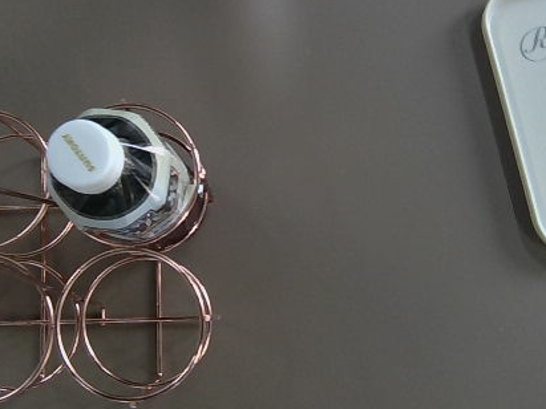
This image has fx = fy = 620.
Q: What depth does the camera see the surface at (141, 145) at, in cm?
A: 29.0 cm
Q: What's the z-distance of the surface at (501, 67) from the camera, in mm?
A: 496 mm
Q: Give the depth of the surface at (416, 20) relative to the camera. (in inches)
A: 19.9 in
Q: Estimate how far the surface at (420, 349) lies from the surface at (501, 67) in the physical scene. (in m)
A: 0.228 m
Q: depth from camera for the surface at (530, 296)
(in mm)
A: 472 mm
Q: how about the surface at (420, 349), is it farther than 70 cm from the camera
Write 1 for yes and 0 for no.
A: 0
